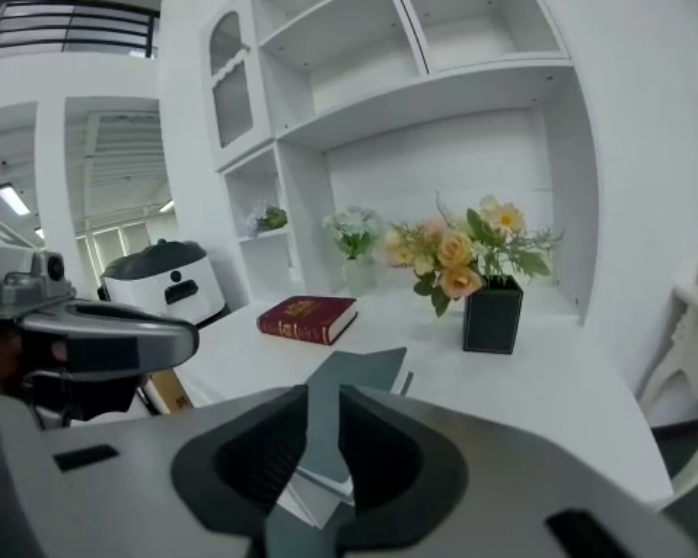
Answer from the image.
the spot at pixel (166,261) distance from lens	799 millimeters
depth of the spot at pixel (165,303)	779 millimeters
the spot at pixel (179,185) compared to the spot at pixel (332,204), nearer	the spot at pixel (332,204)
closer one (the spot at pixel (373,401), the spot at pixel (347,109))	the spot at pixel (373,401)
